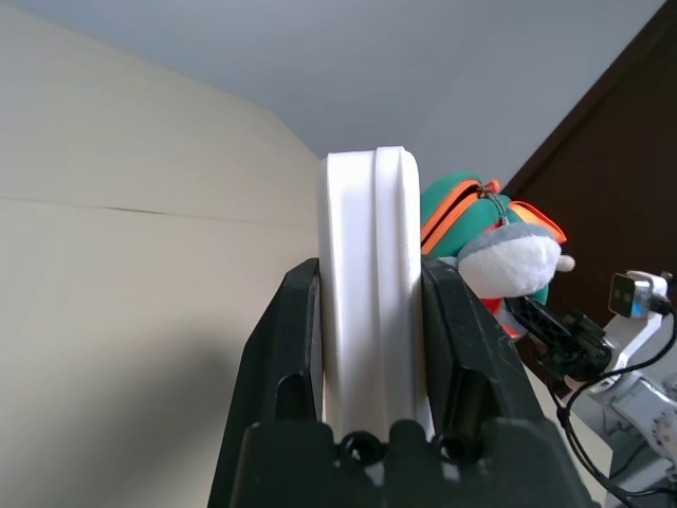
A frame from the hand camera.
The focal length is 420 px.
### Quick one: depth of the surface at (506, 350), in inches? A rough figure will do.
approximately 3 inches

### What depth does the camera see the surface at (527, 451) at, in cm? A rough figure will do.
approximately 6 centimeters

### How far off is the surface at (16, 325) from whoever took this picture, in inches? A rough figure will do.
approximately 11 inches

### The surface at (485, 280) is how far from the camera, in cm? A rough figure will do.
approximately 42 centimeters

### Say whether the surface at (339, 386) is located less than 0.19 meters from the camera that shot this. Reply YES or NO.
YES

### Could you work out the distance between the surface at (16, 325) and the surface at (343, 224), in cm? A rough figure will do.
approximately 29 centimeters

